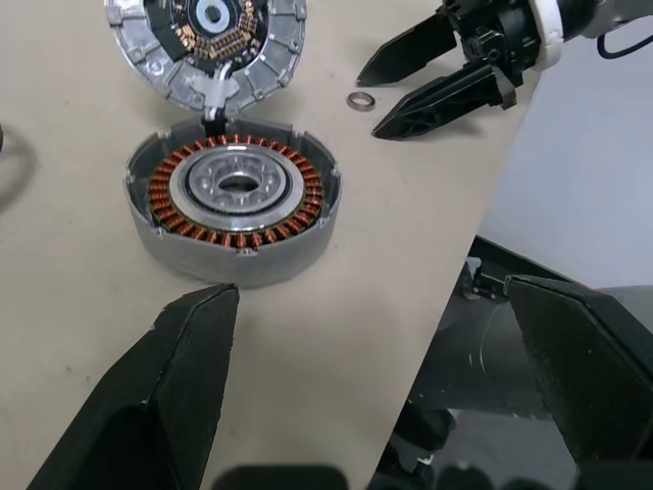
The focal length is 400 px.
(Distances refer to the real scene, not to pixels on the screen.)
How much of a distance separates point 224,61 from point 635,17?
0.753 feet

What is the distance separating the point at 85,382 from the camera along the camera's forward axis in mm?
133

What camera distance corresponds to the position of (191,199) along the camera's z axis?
0.538 feet

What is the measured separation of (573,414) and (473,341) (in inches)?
12.59

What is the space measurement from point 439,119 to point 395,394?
0.545 feet

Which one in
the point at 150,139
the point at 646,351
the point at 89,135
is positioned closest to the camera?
the point at 646,351

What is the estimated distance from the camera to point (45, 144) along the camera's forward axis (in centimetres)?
19.8

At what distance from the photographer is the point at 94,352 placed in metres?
0.14

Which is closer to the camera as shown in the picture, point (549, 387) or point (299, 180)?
point (549, 387)

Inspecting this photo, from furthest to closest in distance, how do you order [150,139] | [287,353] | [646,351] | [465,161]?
1. [465,161]
2. [150,139]
3. [287,353]
4. [646,351]

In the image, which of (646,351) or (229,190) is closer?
(646,351)

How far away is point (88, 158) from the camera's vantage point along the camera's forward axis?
0.20 m

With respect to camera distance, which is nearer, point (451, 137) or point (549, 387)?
point (549, 387)

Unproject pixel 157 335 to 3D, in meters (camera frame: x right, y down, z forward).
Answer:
(-0.030, 0.015, 0.070)

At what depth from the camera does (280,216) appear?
16.6 cm

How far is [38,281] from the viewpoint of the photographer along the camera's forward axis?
0.501ft

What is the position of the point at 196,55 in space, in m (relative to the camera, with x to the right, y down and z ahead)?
(-0.060, -0.090, 0.185)

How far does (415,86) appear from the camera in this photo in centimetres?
29.9

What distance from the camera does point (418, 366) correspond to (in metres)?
0.16

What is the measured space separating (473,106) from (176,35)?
165 millimetres

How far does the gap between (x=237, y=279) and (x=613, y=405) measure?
0.13 metres

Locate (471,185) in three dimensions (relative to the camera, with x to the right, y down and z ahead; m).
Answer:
(0.086, -0.038, 0.236)

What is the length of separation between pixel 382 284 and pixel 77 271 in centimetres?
12.6
